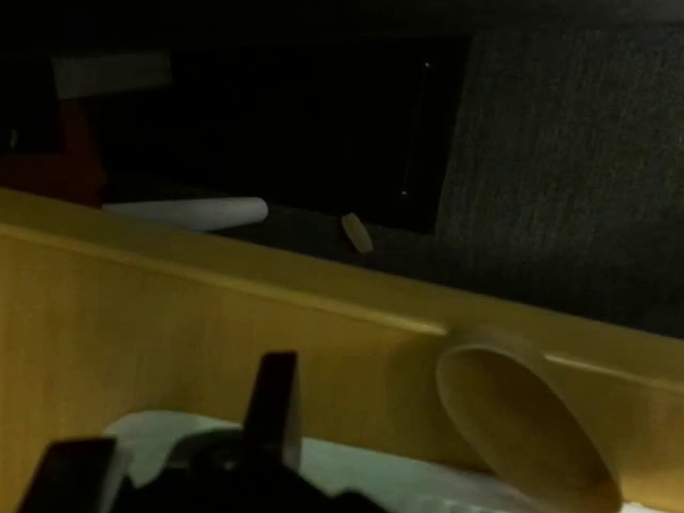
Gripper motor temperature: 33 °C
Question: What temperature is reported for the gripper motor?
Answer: 33 °C

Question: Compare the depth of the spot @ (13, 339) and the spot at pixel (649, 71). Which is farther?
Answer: spot at pixel (649, 71)

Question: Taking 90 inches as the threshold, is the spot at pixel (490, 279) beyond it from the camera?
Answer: No.

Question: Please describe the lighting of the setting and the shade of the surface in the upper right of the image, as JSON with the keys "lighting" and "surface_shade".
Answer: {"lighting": "dim", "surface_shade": "dark grey"}

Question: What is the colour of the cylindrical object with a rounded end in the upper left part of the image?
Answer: White or light grey

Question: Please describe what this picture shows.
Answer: A dark gripper is seen in a dimly lit scene beside a yellowish-brown, wood-like panel with a tan rounded object against it, while a pale cylindrical object and a small tan piece lie on a dark surface beyond.

